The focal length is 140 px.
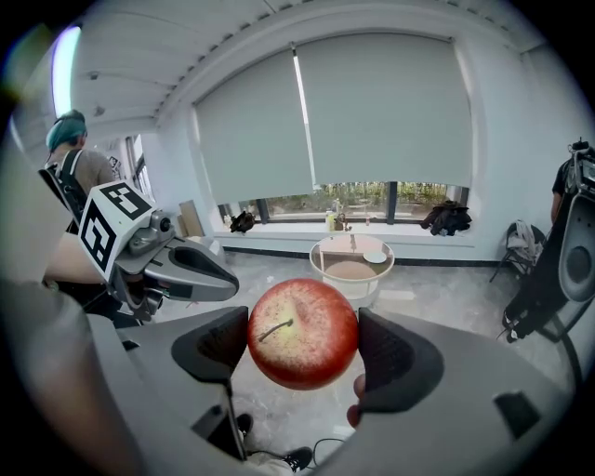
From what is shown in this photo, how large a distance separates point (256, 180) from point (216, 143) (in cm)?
100.9

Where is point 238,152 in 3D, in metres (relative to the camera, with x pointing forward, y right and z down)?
(1.779, -0.893, -1.265)

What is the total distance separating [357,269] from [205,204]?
8.631ft

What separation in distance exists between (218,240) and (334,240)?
7.227ft

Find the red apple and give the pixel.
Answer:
(302, 334)

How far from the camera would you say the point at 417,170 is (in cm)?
116.2

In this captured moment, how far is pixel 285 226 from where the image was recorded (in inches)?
79.36

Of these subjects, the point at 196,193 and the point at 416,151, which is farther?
the point at 196,193

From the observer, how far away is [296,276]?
5.480 ft

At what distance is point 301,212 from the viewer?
209.0 centimetres

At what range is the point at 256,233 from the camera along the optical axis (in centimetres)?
204.6

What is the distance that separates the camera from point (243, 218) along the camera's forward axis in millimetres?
2113

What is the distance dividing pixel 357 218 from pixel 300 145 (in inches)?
45.65

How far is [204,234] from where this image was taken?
2.576 metres

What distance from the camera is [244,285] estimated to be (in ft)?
5.311

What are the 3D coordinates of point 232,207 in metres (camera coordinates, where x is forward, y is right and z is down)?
(2.613, -1.325, -0.623)

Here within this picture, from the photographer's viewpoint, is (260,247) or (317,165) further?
(260,247)

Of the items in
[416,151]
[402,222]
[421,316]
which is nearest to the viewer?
[421,316]
